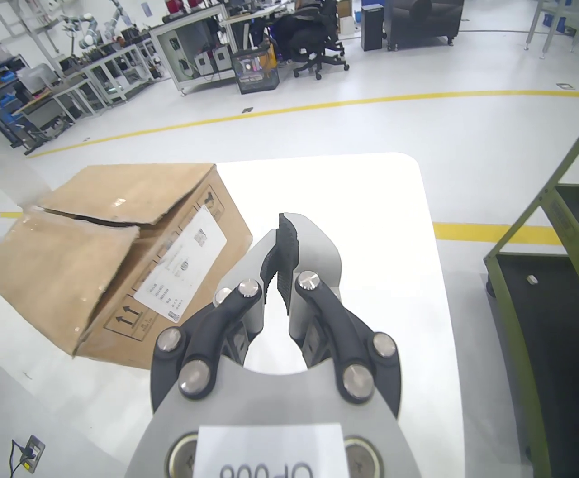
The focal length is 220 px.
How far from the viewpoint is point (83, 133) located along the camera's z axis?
332.6 cm

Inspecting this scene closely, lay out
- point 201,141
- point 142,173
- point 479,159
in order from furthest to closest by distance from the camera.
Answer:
point 201,141 > point 479,159 > point 142,173

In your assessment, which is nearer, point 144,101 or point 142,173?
point 142,173

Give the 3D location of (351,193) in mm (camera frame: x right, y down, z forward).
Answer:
(132, -69, 418)

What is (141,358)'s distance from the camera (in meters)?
0.220

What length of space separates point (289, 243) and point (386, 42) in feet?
13.089

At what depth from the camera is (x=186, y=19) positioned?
8.317 ft

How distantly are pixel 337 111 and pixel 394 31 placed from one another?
175.8 cm

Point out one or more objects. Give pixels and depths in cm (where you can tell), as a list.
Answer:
- box (91,254): 21.3 cm
- green cart (533,281)
- white label (181,267): 25.5 cm

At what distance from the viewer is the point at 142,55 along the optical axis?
4.053m

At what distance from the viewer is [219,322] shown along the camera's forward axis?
0.072 m

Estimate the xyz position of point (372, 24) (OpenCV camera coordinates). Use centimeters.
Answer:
(117.7, -265.2, 263.0)

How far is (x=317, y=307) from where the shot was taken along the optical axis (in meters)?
0.077

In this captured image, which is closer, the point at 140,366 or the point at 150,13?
the point at 140,366

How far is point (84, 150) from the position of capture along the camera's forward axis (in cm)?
279.5

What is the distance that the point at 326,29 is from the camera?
2.267 meters

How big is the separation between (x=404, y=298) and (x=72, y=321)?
35.7 cm

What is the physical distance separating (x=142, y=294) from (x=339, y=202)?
0.338 m
